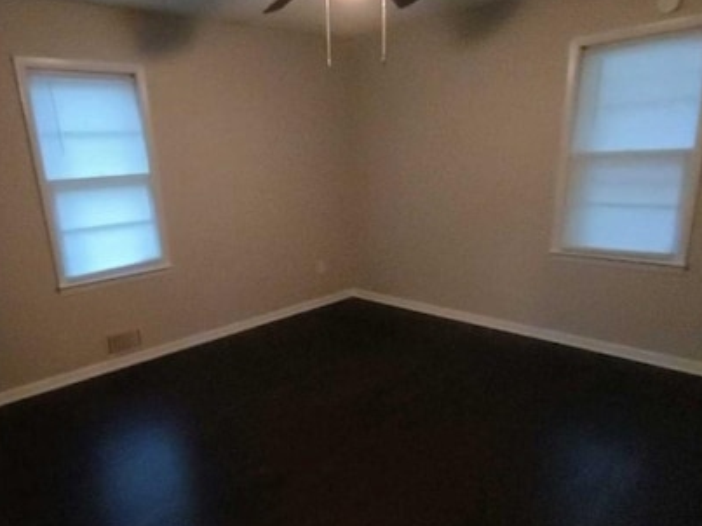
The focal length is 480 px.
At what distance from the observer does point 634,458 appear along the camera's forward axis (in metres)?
2.38

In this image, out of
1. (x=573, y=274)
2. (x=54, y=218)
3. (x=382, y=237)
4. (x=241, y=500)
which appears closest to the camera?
(x=241, y=500)

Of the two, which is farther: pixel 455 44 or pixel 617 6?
pixel 455 44

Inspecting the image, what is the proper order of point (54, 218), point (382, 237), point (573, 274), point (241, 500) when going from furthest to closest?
point (382, 237), point (573, 274), point (54, 218), point (241, 500)

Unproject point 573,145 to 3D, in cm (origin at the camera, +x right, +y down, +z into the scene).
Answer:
(153, -79, 365)

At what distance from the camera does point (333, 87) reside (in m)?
4.78

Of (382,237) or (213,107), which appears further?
(382,237)

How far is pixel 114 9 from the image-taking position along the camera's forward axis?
3249 millimetres

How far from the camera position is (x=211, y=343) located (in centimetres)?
394

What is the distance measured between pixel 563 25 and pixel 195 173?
2.78 m

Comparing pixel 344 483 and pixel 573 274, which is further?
pixel 573 274

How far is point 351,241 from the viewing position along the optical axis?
5121 millimetres

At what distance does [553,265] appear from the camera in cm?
383

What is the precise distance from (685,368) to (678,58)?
1914mm

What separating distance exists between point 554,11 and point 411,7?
3.24 ft

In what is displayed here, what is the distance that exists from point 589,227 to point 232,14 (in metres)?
3.04

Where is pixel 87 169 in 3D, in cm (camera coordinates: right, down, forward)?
(-185, -64, 327)

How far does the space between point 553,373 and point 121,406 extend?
285 cm

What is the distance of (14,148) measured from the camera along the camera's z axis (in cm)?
289

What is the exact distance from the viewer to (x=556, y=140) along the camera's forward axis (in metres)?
3.69

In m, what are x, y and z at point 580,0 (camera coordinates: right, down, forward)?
(1.45, -1.66, 3.47)

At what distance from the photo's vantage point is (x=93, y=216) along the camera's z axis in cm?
332

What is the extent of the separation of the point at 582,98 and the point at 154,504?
365 centimetres
